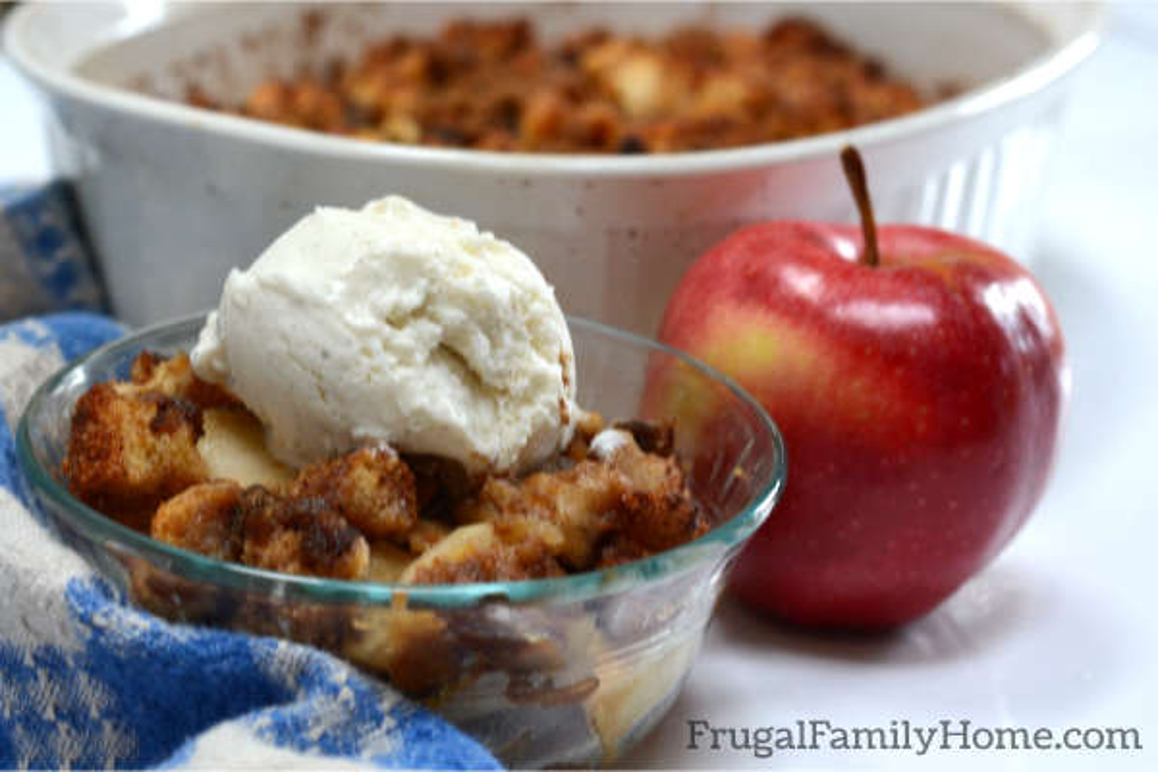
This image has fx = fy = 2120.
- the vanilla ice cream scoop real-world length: 6cm
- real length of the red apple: 9cm
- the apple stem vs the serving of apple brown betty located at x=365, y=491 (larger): the serving of apple brown betty
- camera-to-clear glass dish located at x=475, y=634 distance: 33cm
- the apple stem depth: 42cm
